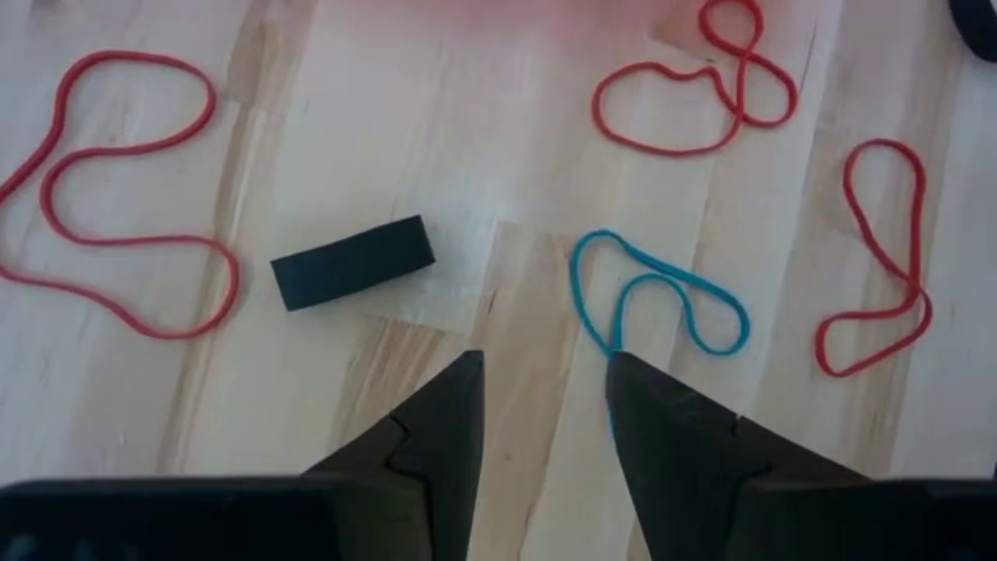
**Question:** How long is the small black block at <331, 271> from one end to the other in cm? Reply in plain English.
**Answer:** Around 5.4 cm long.

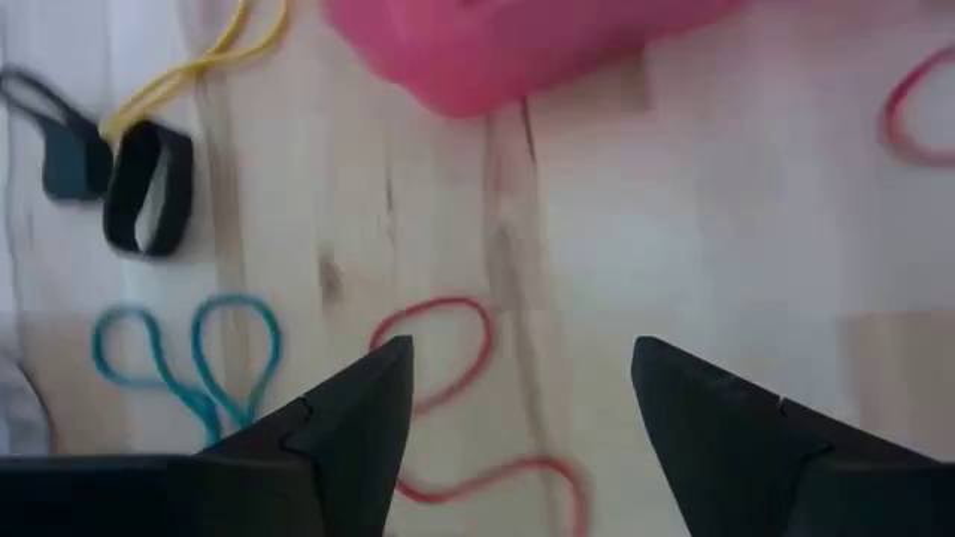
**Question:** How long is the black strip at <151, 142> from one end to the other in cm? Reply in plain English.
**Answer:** Around 5.2 cm long.

